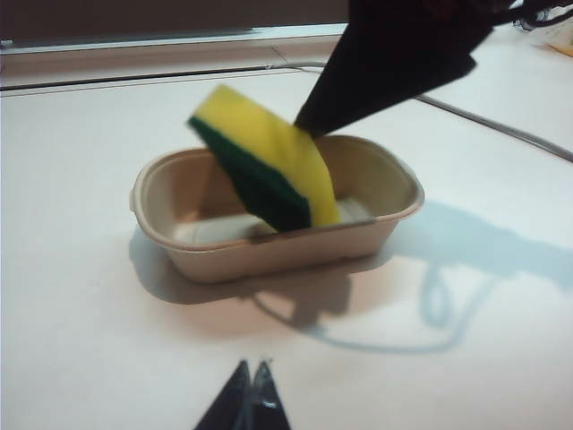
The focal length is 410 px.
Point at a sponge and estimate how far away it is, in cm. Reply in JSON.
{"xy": [269, 157], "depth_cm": 20.5}
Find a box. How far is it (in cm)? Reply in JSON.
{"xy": [269, 255], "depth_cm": 24.5}
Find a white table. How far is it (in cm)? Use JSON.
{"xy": [81, 340], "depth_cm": 22.8}
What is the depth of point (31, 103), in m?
0.454
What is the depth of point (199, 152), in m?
0.302
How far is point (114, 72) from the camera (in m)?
0.530
